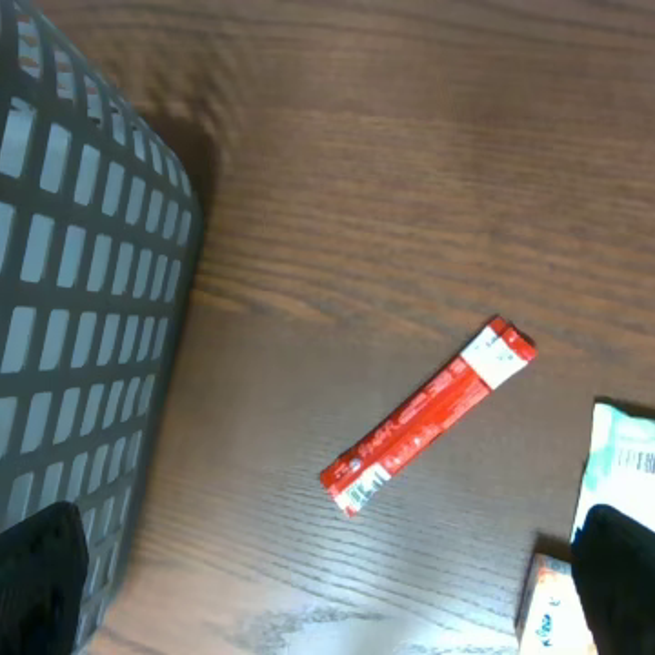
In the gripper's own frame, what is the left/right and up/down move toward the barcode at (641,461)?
To line the gripper up with the barcode at (641,461) in its own frame, it should move 18.0 centimeters to the right and 14.3 centimeters down.
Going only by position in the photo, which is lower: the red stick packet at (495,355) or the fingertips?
In the photo, the fingertips appear lower than the red stick packet at (495,355).
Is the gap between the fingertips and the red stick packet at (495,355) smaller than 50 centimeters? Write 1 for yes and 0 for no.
1
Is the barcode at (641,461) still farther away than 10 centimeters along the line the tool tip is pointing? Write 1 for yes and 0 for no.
1
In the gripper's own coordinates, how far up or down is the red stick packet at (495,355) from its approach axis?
In the end effector's frame, the vertical correction needed to align with the red stick packet at (495,355) is 10.3 centimeters down.
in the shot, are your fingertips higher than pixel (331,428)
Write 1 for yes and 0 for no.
0.
